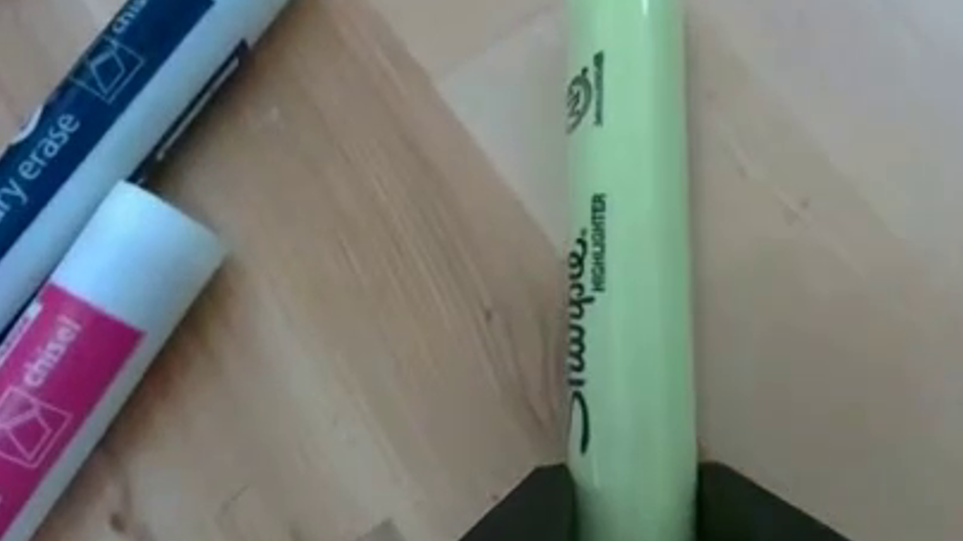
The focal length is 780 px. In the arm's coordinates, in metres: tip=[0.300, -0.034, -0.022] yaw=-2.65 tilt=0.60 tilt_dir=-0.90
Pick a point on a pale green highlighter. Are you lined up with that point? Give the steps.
Pale green highlighter: pixel (625, 291)
Spot straight below the gripper: (638, 504)
Gap right in the picture ≈ 0.000 m
Gap up in the picture ≈ 0.025 m
Picture right, in the arm's axes = (cos(yaw), sin(yaw)) = (cos(-2.65), sin(-2.65)) = (-0.882, -0.472)
Picture up, in the arm's axes = (-sin(yaw), cos(yaw)) = (0.472, -0.882)
Move = gap right × picture right + gap up × picture up = 0.000 × (-0.882, -0.472) + 0.025 × (0.472, -0.882) = (0.012, -0.022) m
Target = tip + move = (0.300, -0.034) + (0.012, -0.022) = (0.312, -0.056) m
Distance to move = √(0.012² + (-0.022)²) = 0.025 m
Lined up (within 0.02 m)? 0.025 ≥ 0.02, so no
